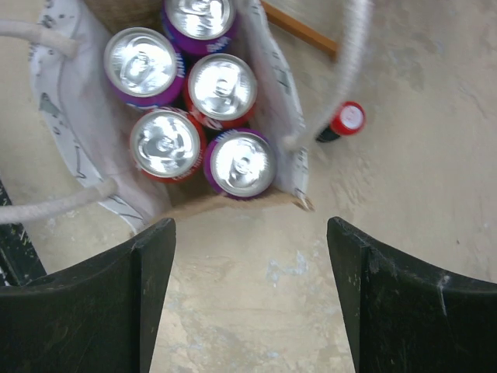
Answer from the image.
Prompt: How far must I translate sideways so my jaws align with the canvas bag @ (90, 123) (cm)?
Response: left 12.9 cm

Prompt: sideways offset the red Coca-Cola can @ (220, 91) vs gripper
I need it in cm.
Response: left 2.6 cm

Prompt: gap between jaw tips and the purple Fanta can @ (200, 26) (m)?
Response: 0.181 m

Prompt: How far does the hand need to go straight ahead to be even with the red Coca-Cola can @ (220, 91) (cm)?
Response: 13.8 cm

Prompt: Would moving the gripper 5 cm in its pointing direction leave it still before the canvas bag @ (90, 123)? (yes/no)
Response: yes

